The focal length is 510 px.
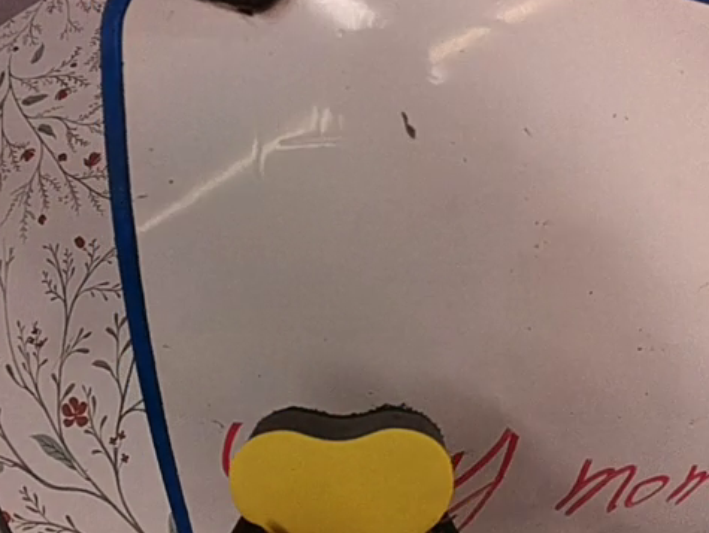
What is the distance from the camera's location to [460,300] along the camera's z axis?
126 mm

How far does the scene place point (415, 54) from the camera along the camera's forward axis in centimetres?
10.2

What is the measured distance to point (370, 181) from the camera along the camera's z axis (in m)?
0.114

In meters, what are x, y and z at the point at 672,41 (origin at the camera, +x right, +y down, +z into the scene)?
(0.076, -0.053, 0.097)

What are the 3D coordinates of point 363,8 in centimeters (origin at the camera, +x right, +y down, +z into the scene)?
(0.2, -5.4, 9.8)

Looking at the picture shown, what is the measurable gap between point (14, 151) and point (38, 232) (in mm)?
81

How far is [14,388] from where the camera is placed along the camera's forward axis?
21.9cm

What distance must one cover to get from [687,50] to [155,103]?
0.127 meters

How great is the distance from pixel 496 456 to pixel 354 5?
0.128 m

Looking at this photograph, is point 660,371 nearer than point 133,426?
Yes

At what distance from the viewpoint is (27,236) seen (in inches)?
10.22

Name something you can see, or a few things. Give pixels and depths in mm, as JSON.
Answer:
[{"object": "yellow eraser", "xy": [338, 509], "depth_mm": 79}]

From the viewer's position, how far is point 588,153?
0.109 m

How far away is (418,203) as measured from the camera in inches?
4.58

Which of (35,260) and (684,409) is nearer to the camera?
(684,409)

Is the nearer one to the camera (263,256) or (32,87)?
(263,256)

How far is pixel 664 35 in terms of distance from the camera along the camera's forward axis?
0.315 ft

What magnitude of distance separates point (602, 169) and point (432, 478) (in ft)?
0.266
